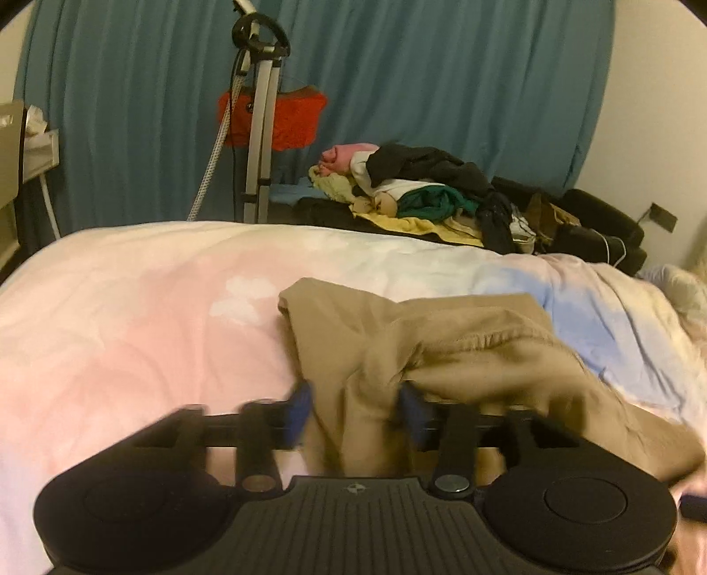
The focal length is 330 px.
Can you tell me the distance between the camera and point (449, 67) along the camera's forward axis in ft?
3.71

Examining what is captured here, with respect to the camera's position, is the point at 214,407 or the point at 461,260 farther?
the point at 461,260

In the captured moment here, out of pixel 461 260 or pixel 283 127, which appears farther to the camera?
pixel 283 127

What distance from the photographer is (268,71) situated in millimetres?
641

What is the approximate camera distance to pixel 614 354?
0.34 metres

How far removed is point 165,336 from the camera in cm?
22.5

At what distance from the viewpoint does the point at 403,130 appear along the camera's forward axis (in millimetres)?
1291

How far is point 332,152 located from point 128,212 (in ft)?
3.20

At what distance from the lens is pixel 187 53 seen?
2.908ft

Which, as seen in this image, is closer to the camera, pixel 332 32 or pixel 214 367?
pixel 214 367

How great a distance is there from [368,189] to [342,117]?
0.44 metres

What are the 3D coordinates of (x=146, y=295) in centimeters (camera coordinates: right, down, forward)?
(-19.0, -1.0, 24.9)

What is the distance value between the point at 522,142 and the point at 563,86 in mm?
455

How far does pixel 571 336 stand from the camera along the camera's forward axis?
35.0 cm

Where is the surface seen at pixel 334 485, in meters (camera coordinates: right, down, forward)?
(-0.005, 0.037, 0.060)

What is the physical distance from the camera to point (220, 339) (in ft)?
0.78

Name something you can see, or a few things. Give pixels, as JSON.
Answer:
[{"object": "stitched hem", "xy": [495, 341]}, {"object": "tan garment", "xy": [442, 345]}]

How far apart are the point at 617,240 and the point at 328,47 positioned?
4.596ft
